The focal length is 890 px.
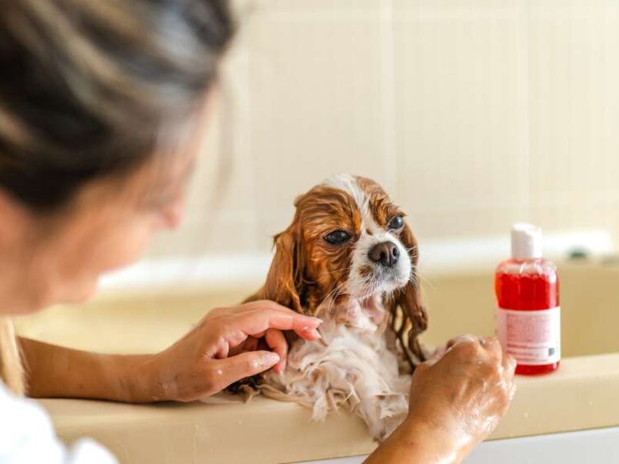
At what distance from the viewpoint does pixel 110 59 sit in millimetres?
503

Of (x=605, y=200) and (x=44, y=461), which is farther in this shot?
(x=605, y=200)

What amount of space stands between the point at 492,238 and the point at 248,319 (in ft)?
3.14

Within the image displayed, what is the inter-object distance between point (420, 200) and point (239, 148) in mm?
356

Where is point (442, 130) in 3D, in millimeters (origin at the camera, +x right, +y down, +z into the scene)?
(244, -186, 1651)

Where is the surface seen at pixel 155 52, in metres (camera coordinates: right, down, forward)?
(-0.09, -0.10, 0.51)

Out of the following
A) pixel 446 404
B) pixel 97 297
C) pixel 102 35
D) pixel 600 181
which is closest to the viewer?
pixel 102 35

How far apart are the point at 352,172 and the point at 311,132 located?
11 cm

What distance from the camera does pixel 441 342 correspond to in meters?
1.39

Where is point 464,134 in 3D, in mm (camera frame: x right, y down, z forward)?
(286, -181, 1663)

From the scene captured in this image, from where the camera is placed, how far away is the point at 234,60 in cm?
151

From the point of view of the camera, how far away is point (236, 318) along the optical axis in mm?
813

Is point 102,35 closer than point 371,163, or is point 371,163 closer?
point 102,35

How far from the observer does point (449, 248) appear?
1.64 metres

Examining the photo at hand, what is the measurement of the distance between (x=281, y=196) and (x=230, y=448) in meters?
0.81

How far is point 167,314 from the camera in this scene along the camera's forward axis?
1467 mm

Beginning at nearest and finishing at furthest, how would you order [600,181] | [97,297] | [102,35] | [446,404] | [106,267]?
1. [102,35]
2. [106,267]
3. [446,404]
4. [97,297]
5. [600,181]

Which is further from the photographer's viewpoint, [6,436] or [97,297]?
[97,297]

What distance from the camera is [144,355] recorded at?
0.89m

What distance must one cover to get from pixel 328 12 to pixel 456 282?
0.52m

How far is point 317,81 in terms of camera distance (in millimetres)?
1577

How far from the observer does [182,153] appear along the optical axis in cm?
57

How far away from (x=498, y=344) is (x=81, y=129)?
1.70ft
